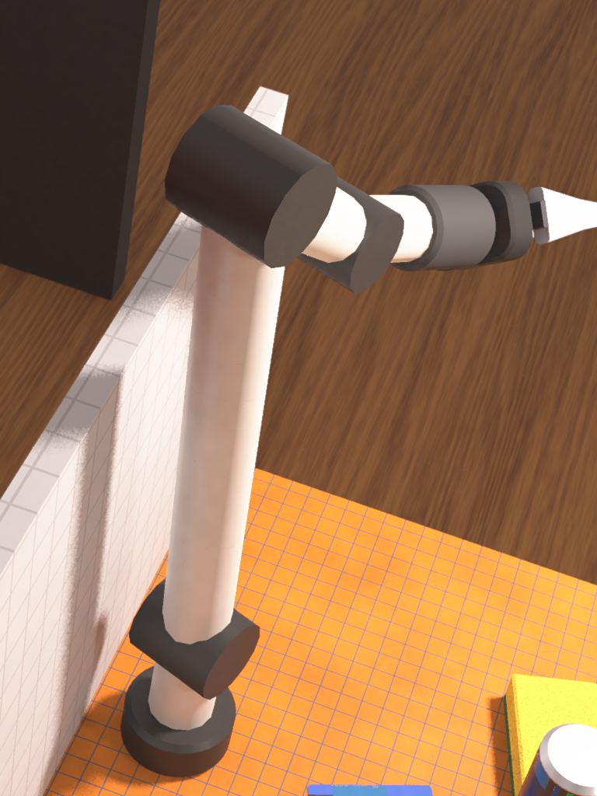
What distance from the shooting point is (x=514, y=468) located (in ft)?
8.20

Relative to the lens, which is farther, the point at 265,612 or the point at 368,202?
the point at 265,612

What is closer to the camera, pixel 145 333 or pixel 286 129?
pixel 145 333

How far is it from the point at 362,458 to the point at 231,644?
136.4 centimetres

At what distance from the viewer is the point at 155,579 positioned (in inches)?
51.45

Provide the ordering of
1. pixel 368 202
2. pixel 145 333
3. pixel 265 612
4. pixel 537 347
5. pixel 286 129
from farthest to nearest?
1. pixel 286 129
2. pixel 537 347
3. pixel 265 612
4. pixel 368 202
5. pixel 145 333

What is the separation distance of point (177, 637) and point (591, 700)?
32.4 cm

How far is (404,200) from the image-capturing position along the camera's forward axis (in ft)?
3.80

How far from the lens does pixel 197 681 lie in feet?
3.64

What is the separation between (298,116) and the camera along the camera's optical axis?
9.964ft

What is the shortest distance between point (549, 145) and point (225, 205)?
2.33 m

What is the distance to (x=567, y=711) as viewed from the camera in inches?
49.01

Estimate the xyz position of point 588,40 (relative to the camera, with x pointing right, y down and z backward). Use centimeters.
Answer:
(54.9, -67.8, -337.9)

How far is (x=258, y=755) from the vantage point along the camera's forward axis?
1.21 metres

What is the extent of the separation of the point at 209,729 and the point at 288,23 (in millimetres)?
2257

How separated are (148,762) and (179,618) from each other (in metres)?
0.14

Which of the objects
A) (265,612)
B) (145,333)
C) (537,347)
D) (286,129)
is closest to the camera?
(145,333)

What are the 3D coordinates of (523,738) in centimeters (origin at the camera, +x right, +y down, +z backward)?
(15.4, 23.3, -122.1)

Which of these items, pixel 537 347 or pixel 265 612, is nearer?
pixel 265 612

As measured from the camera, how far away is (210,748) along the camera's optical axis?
1.17m

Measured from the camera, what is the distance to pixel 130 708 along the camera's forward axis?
117.8cm

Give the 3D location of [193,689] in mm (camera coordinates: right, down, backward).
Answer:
(-66, 183, -1121)

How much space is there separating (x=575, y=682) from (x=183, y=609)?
0.33m
